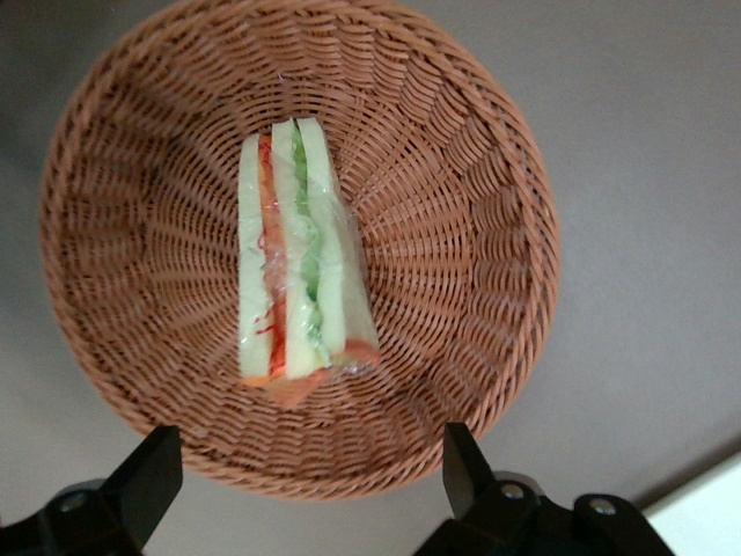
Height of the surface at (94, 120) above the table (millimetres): 53
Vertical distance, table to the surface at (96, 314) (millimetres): 44
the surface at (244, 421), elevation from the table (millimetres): 27
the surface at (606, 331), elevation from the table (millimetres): 0
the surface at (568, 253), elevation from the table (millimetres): 0
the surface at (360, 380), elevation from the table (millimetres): 15
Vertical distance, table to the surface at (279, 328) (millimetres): 126
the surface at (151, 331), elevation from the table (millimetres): 21
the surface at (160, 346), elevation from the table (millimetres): 22
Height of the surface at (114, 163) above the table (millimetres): 36
